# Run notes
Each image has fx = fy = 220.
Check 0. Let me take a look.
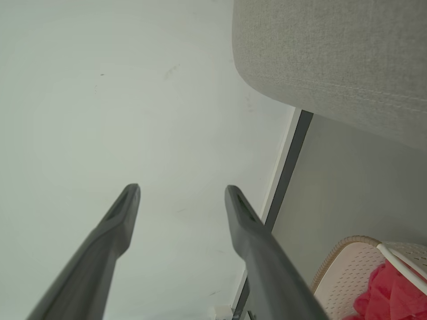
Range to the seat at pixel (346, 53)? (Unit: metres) 0.181
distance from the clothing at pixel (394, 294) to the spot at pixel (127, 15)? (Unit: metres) 0.746
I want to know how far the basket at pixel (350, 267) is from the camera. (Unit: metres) 0.430
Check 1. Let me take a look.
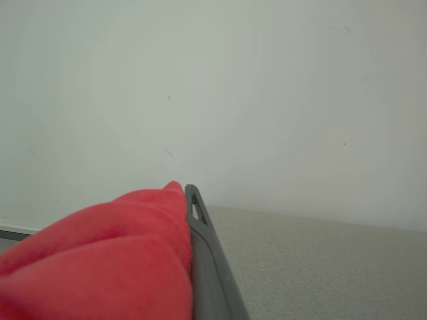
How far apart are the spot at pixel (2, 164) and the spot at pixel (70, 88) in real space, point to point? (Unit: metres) 0.370
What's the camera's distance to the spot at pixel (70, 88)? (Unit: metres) 0.573
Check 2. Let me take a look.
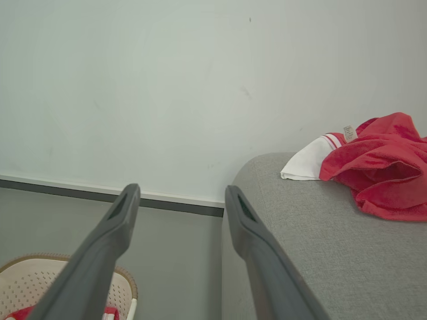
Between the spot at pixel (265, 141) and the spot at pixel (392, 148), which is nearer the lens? spot at pixel (392, 148)
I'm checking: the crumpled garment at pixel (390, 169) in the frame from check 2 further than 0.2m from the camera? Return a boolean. true
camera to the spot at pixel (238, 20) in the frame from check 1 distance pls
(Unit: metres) 0.564
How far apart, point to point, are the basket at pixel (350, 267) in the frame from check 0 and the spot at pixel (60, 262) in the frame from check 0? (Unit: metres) 0.873
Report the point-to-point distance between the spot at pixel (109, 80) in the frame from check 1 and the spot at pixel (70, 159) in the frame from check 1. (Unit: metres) 0.283
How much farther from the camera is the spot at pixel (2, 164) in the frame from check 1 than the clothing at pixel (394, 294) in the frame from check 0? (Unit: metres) 0.256
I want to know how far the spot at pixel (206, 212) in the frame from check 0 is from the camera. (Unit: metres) 0.758
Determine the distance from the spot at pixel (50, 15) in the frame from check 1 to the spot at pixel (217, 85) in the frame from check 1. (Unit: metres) 0.467
